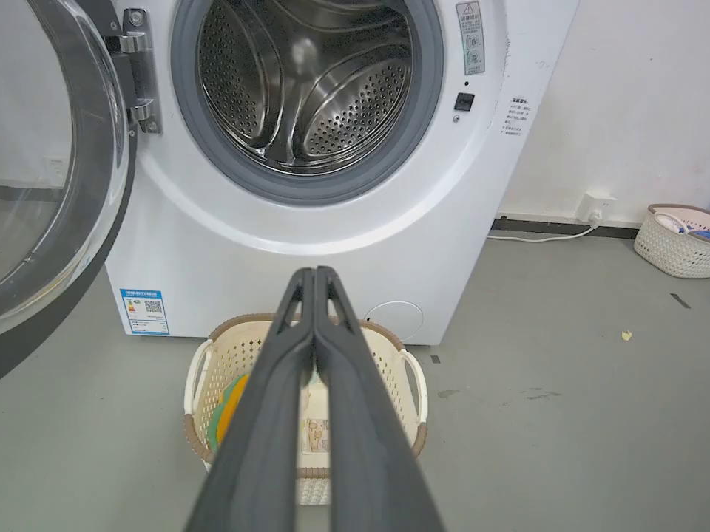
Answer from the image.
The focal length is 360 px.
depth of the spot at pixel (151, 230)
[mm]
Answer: 514 millimeters
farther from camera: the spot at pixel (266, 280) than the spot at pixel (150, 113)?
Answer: yes
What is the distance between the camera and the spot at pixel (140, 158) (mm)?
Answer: 454 millimeters
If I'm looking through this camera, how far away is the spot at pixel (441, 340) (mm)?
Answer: 805 millimeters
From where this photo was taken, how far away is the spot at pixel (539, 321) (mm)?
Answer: 906 millimeters
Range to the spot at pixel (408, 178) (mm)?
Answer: 537 millimeters
